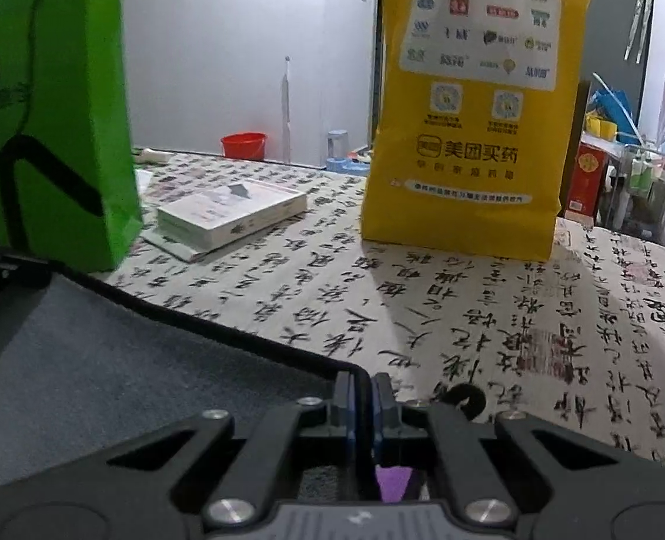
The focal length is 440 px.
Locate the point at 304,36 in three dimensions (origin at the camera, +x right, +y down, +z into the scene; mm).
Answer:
(-199, -1481, 2486)

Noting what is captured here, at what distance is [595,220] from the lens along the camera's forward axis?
5.250 feet

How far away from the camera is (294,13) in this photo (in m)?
2.438

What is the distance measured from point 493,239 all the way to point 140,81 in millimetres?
3599

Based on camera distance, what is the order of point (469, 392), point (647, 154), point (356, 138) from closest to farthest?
point (469, 392), point (647, 154), point (356, 138)

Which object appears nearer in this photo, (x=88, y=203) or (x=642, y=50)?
(x=88, y=203)

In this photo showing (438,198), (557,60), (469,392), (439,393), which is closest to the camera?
(469,392)

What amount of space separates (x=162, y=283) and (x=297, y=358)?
0.173 meters

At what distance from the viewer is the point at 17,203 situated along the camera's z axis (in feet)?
1.025

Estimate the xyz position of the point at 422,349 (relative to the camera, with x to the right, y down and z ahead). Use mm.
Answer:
(56, 50, 267)

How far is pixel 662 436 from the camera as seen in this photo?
0.607ft

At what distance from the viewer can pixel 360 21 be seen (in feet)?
9.212

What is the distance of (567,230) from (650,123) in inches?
84.18

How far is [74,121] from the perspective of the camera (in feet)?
0.959

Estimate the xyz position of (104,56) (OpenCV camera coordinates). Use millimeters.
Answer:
(-197, -181, 303)

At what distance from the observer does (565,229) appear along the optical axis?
44.2 cm

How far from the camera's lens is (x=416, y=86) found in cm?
30.3

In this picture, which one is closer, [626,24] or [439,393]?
[439,393]

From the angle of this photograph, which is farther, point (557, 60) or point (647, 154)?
point (647, 154)

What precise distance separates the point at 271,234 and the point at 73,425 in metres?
0.271

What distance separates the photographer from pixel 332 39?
258.3 centimetres

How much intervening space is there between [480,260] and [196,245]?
0.835 ft

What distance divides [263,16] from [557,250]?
9.127 feet
